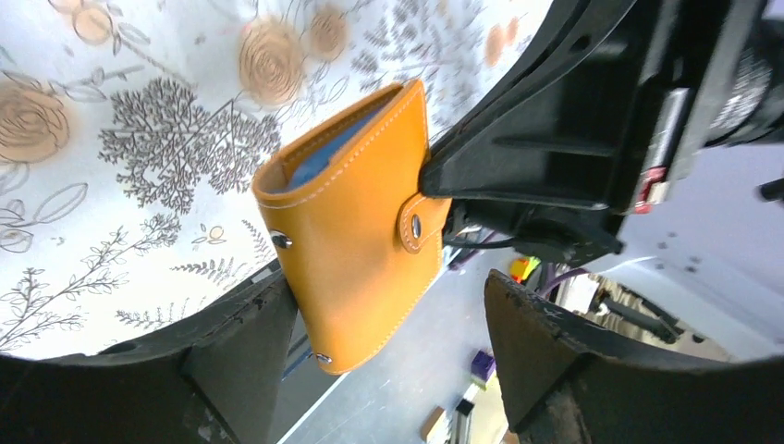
[request] In a list sorted by increasing x-coordinate, would an object exactly at the image centre come before or after the grey leaf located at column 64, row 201?
[reply] after
[request] Rotating the image by a half turn, which half holds the grey leaf, left or right?
[reply] right
